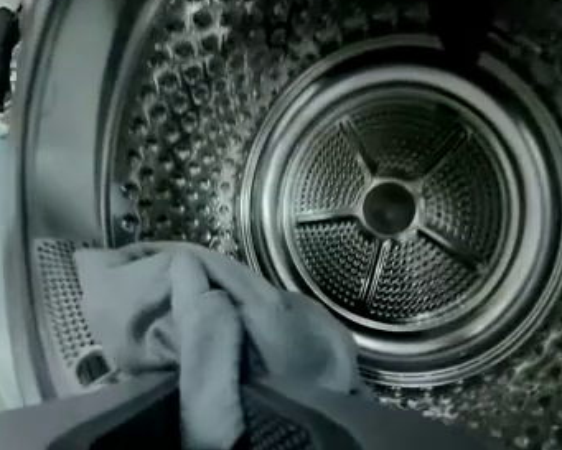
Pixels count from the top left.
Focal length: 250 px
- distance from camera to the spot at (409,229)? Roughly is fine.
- 42 centimetres
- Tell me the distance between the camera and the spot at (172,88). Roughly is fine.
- 32 centimetres
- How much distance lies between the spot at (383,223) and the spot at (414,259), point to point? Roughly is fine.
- 8 centimetres
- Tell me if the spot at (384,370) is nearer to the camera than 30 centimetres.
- no
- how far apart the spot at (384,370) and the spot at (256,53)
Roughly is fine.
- 56 centimetres
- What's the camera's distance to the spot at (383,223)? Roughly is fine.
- 44 centimetres
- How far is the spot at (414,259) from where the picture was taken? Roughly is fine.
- 41 centimetres
